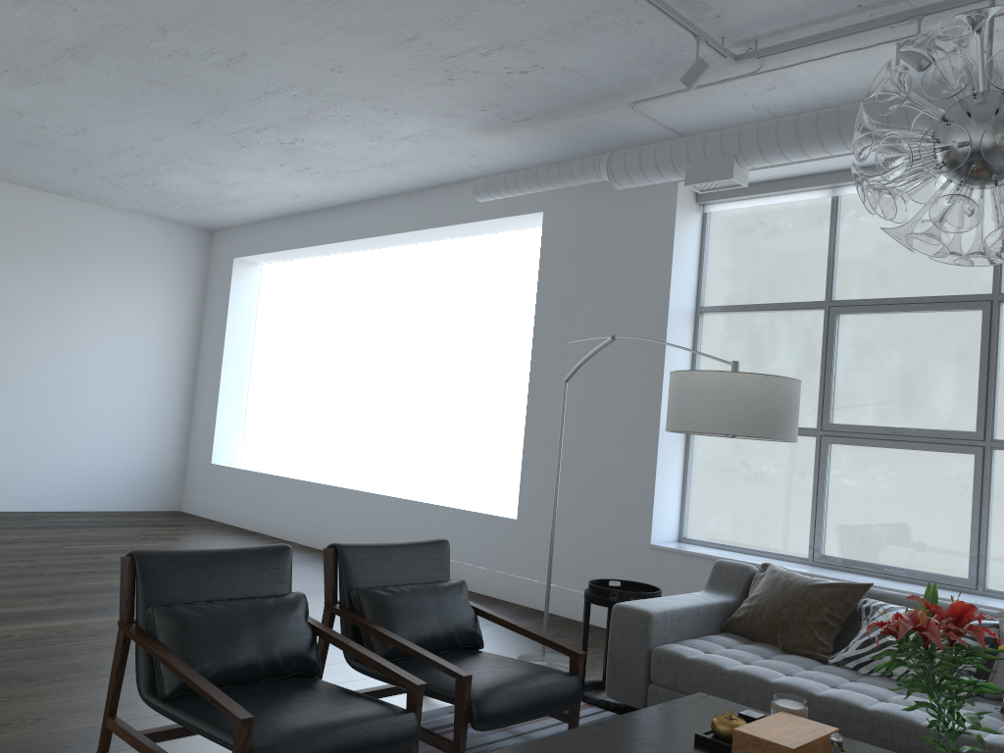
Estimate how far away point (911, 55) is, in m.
3.674
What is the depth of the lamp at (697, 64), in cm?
409.2
